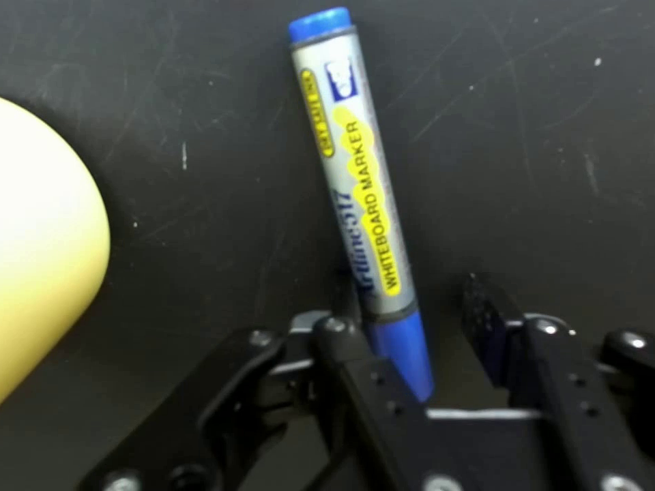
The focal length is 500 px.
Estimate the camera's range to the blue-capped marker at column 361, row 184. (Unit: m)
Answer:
0.140
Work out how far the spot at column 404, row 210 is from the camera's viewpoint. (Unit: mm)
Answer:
165
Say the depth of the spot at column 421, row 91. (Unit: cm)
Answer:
15.1
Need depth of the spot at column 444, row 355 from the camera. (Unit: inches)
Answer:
7.3
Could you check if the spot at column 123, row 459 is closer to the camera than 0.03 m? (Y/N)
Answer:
N
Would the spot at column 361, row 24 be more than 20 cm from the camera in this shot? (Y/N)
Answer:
N
